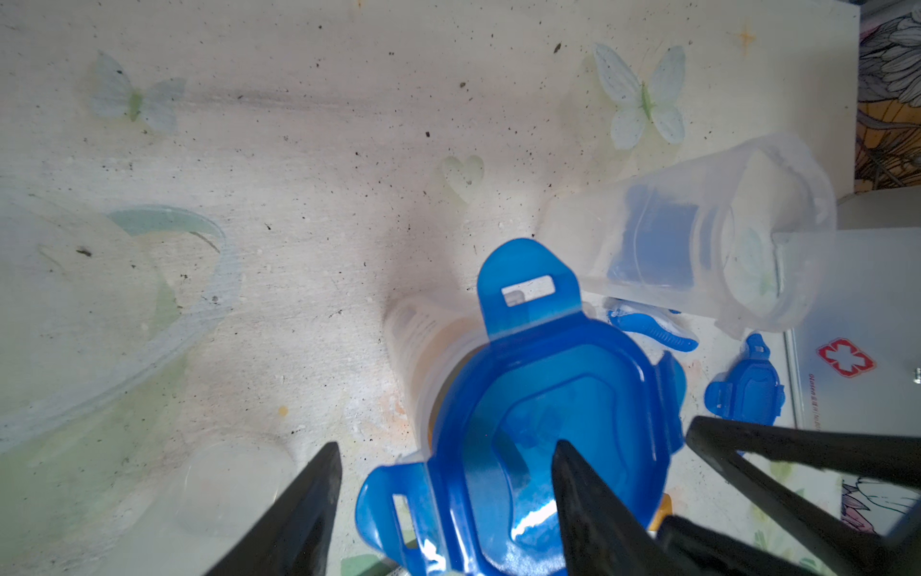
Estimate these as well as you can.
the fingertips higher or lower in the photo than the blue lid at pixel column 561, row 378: lower
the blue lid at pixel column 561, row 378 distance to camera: 102 millimetres
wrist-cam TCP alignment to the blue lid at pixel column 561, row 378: 35 millimetres to the right, then 16 millimetres up
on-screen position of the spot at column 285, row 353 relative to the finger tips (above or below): above
